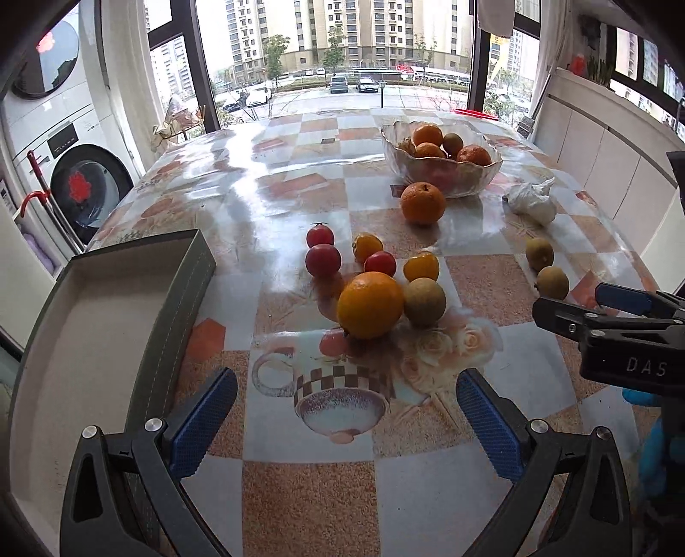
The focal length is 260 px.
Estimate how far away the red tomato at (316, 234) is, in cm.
18.3
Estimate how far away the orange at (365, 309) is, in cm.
13.4
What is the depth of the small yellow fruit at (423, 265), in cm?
16.6
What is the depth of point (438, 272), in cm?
15.8
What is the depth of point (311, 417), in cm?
12.1
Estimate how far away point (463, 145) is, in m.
0.250
